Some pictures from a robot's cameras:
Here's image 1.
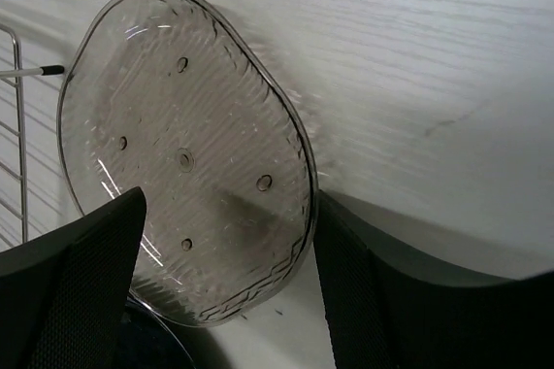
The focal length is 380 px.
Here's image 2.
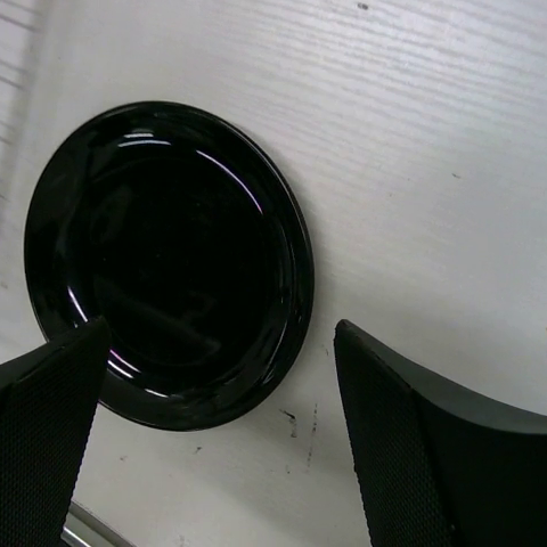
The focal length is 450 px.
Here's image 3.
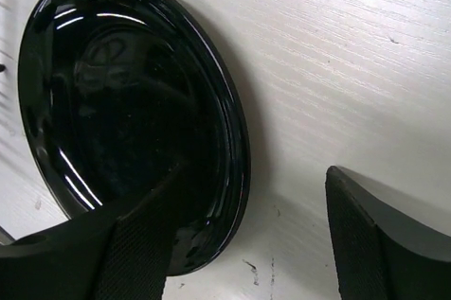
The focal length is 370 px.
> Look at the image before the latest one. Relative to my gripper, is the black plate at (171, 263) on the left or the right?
left
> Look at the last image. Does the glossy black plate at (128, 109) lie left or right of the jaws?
left
